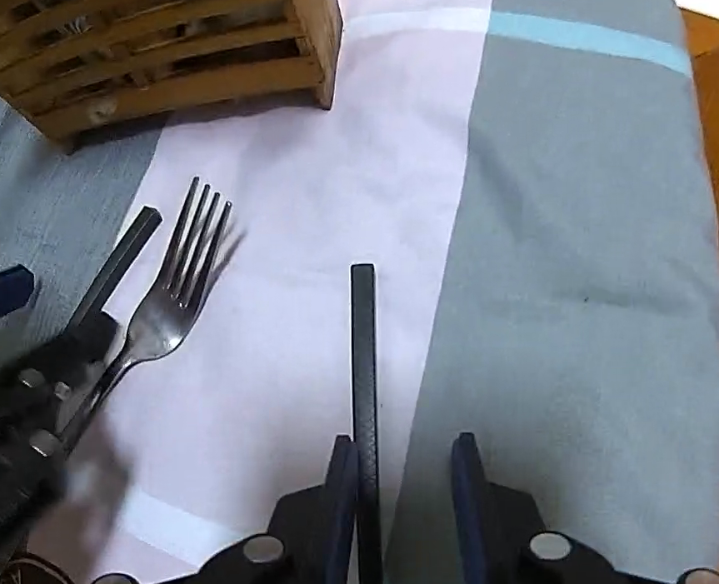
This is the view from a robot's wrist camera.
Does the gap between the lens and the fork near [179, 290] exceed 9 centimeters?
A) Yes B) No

A

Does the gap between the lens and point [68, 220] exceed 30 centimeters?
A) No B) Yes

A

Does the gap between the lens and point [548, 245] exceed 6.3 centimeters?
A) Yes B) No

A

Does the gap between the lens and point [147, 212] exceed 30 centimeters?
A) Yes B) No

B

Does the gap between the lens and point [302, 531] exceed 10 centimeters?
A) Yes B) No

B

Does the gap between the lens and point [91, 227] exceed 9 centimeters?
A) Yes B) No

A

